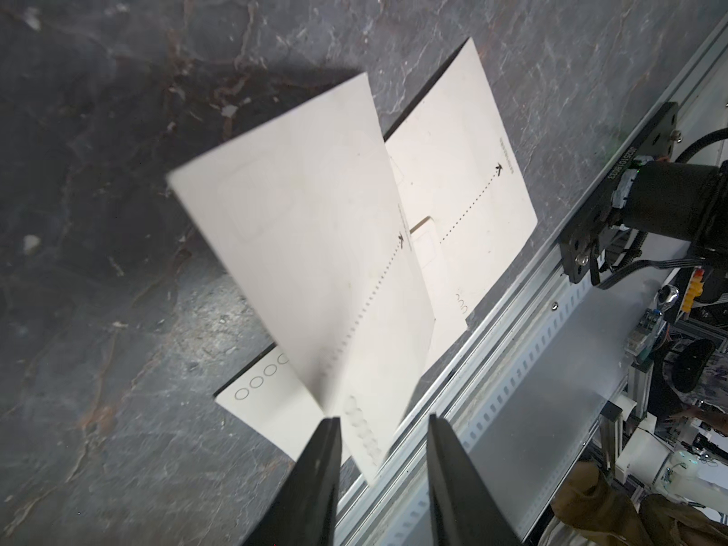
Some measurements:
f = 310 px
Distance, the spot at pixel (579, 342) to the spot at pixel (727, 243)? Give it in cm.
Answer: 19.2cm
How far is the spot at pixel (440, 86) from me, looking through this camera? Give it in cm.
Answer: 14.9cm
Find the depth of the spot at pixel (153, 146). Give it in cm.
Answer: 10.5cm
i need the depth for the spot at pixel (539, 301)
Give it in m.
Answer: 0.290m
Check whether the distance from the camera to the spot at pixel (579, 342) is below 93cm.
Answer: yes
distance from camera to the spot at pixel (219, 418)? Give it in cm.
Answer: 15.1cm
